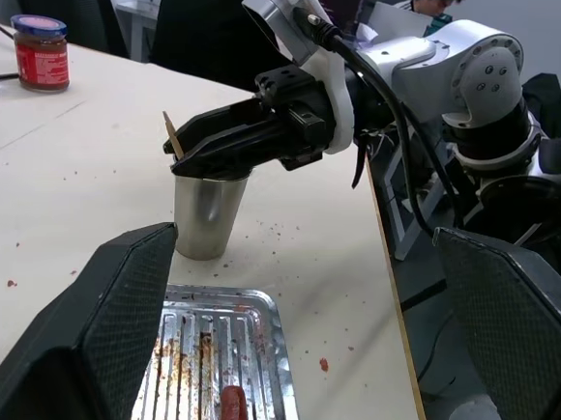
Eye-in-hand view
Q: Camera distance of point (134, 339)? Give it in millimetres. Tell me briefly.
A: Judging by eye, point (134, 339) is 72 millimetres from the camera.
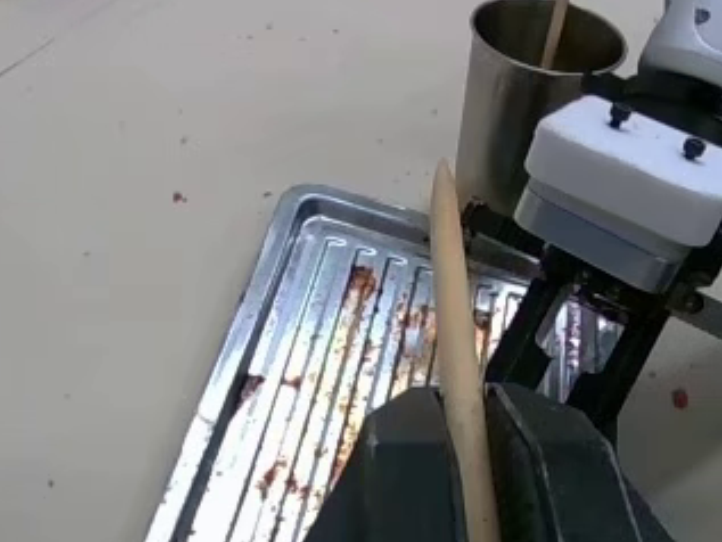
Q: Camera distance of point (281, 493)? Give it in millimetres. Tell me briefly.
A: Judging by eye, point (281, 493) is 279 millimetres from the camera.
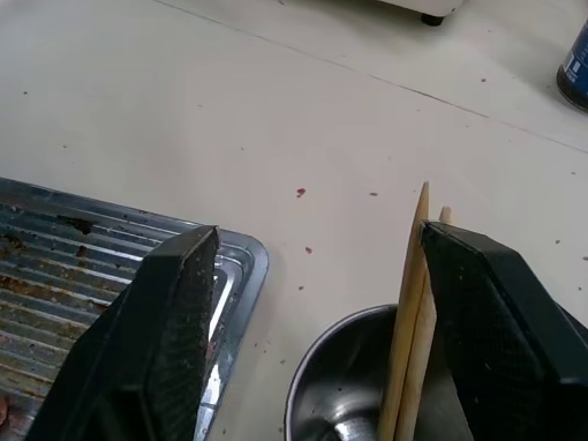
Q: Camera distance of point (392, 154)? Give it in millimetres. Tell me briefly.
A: Judging by eye, point (392, 154) is 282 millimetres from the camera.
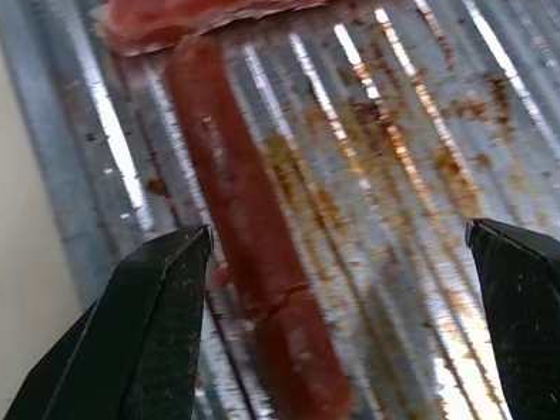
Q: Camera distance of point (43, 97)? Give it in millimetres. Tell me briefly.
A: Judging by eye, point (43, 97) is 132 millimetres from the camera.
